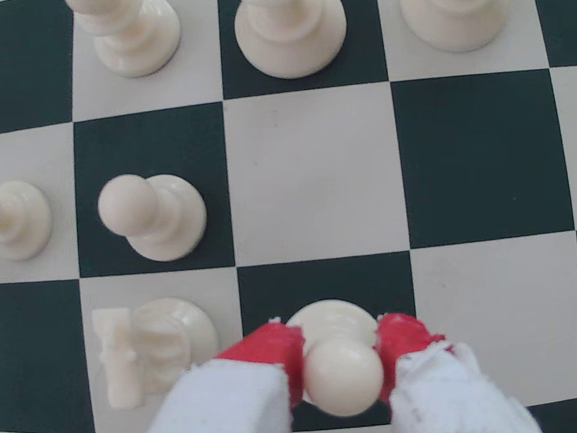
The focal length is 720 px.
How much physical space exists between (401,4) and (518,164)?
45 mm

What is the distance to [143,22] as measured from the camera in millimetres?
152

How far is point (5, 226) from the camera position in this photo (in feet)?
0.50

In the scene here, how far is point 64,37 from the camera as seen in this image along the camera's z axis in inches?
6.62

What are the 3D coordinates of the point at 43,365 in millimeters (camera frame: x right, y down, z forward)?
(-59, 36, 159)

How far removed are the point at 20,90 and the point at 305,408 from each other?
0.342 feet

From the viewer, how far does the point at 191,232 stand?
0.505 feet

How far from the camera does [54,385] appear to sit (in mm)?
158

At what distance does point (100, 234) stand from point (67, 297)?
0.02m

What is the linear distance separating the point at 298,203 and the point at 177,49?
0.154ft

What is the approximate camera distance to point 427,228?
0.500 feet

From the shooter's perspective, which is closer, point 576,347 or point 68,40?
point 576,347

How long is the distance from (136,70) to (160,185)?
29 mm

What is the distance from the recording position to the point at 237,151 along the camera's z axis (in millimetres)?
160

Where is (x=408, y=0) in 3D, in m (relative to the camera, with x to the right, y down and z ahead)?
(0.027, -0.048, 0.153)

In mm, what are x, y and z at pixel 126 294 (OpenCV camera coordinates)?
(-37, 18, 159)

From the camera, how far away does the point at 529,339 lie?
0.15 m

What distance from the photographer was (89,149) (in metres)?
0.16

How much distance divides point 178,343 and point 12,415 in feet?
0.18
